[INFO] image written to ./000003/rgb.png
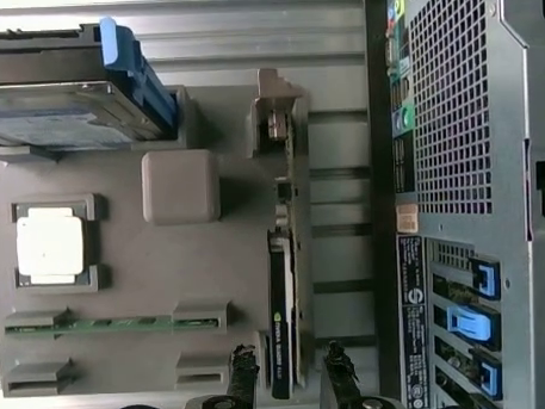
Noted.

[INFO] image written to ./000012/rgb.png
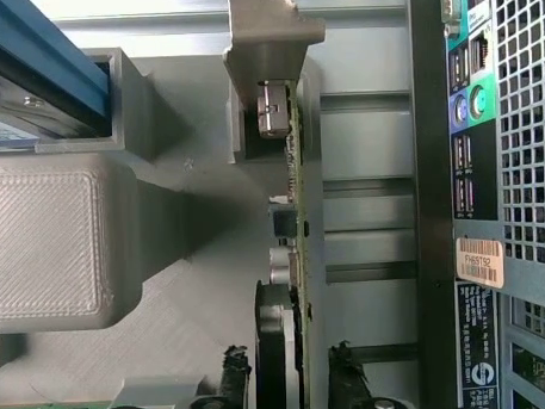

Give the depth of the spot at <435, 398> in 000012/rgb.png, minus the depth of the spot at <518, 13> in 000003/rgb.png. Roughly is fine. 3 centimeters
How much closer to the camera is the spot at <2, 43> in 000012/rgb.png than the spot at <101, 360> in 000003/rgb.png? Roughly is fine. 22 centimeters
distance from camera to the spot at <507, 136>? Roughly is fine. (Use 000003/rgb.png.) 18 centimeters
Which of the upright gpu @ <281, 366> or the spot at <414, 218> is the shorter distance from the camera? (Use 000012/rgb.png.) The upright gpu @ <281, 366>
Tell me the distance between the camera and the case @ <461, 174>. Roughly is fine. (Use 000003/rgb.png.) 22 centimeters
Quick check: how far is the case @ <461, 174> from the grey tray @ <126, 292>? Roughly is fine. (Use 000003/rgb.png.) 22 centimeters
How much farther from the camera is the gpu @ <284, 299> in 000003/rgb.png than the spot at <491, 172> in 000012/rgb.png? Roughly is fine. 7 centimeters
